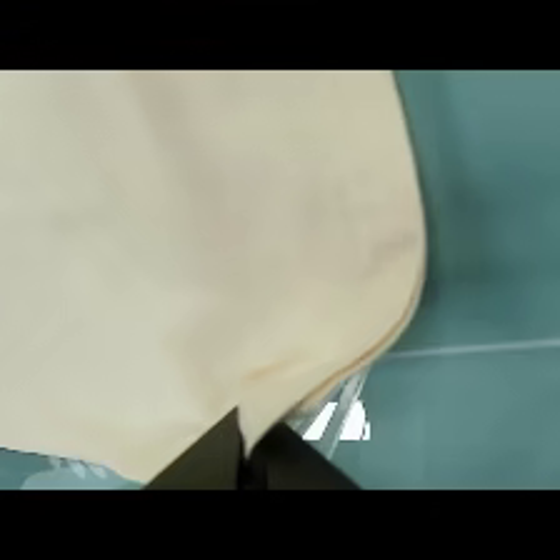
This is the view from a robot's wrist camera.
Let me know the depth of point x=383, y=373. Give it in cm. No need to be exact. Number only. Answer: 18
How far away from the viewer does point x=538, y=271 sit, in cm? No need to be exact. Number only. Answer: 14
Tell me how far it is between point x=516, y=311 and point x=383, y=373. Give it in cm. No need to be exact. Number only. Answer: 5
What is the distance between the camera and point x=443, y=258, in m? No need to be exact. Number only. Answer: 0.15
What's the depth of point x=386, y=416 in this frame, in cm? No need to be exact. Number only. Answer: 19
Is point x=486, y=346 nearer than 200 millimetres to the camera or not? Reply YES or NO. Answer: YES
